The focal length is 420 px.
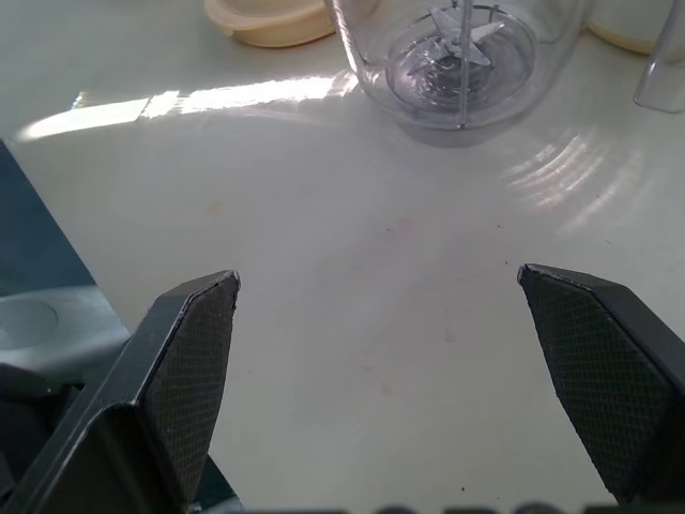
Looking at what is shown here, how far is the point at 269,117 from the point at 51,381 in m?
0.25

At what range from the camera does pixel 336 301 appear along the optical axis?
0.19 meters

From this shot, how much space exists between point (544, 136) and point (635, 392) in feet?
0.57

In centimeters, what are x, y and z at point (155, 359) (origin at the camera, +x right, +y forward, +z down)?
(-2.7, 6.2, 1.5)

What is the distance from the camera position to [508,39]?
0.772 ft

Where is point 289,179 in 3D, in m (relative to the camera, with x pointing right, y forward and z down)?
(-0.026, 0.233, -0.043)

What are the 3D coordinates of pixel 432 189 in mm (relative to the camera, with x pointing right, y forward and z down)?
(47, 209, -34)

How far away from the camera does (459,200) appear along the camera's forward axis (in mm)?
202

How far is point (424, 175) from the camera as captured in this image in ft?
0.70

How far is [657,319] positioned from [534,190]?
0.459 feet

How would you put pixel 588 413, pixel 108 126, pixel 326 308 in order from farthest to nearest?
pixel 108 126 > pixel 326 308 > pixel 588 413

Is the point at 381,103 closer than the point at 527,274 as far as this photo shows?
No

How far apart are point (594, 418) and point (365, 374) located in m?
0.11

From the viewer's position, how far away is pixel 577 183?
192 mm

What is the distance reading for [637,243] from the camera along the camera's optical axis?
0.570ft

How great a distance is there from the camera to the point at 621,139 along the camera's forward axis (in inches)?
7.70

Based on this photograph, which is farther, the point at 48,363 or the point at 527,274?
the point at 48,363

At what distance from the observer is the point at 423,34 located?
252 millimetres

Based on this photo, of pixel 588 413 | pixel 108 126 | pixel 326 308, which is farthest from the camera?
pixel 108 126

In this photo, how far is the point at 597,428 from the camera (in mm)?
72

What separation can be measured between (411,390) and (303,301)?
0.06m

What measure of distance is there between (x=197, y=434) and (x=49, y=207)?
0.26m
